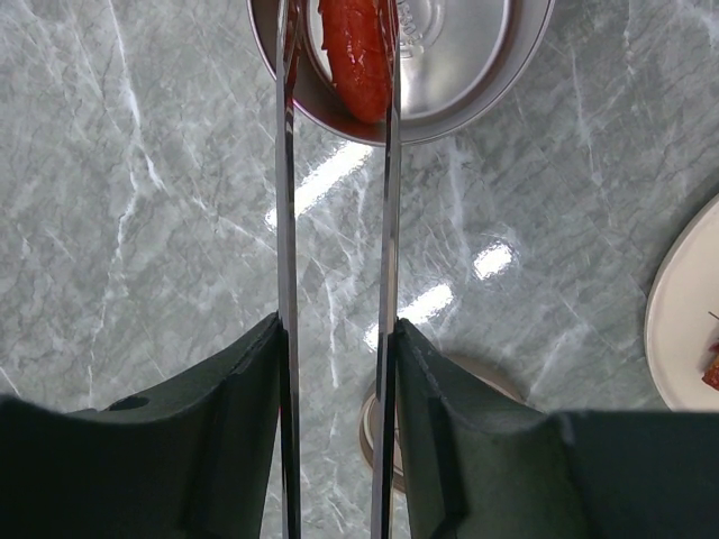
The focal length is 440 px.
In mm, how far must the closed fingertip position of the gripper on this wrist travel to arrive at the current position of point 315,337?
154

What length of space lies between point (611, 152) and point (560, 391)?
5.98 inches

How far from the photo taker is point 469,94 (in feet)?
0.723

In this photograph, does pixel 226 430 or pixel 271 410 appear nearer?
pixel 226 430

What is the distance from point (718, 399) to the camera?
0.261 m

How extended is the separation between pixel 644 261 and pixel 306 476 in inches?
11.21

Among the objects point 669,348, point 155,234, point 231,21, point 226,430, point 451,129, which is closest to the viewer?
point 226,430

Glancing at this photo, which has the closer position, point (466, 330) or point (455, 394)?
point (455, 394)

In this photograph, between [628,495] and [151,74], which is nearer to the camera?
[628,495]

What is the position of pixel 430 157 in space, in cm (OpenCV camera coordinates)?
(4.0, -6.3, 24.3)

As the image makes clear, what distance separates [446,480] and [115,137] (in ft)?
0.935

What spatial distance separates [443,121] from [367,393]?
189mm

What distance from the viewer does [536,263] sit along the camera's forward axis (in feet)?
0.841

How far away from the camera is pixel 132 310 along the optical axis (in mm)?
315

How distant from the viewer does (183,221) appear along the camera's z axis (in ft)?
0.925

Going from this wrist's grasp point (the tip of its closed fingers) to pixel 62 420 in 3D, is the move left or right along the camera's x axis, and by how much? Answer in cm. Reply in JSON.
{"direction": "left", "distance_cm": 2.2}

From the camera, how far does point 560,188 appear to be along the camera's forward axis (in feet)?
0.783

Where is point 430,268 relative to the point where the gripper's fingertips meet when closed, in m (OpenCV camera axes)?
(0.050, -0.020, 0.119)

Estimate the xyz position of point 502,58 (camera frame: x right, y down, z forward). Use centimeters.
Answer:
(6.8, -10.0, 20.4)

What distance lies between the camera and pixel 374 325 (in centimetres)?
28.9

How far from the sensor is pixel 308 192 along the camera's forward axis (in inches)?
10.30

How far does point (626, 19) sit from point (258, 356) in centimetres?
22.8

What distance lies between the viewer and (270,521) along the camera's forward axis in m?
0.376

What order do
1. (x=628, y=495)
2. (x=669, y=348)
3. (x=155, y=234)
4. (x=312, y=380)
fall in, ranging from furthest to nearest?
1. (x=312, y=380)
2. (x=155, y=234)
3. (x=669, y=348)
4. (x=628, y=495)

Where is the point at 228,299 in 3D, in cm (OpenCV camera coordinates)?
(-8.8, 1.8, 29.9)

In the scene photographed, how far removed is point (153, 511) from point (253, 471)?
0.046 m

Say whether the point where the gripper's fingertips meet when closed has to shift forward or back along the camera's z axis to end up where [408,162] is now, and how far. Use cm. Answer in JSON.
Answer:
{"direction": "forward", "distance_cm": 9.7}
